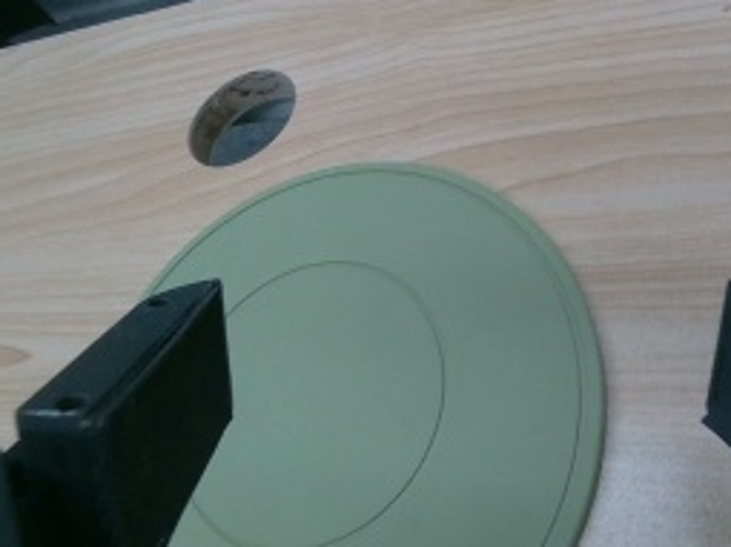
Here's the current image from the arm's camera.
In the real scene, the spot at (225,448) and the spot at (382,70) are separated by 14.5 cm, point to point.
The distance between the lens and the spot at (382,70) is 23.5 cm.
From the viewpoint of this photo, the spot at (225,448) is 17.9 cm away.
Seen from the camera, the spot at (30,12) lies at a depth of 144.1 cm.
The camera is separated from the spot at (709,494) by 12.8 cm.
